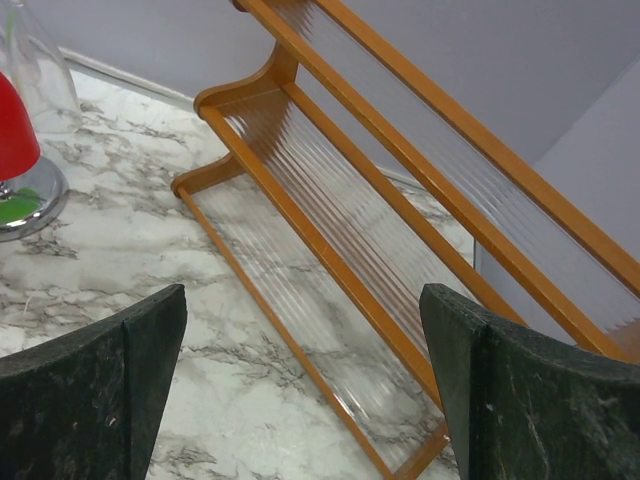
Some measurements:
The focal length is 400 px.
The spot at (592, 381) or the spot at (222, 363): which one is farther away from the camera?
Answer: spot at (222, 363)
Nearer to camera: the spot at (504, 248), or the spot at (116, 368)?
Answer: spot at (116, 368)
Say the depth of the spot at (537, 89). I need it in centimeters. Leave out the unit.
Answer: 56.7
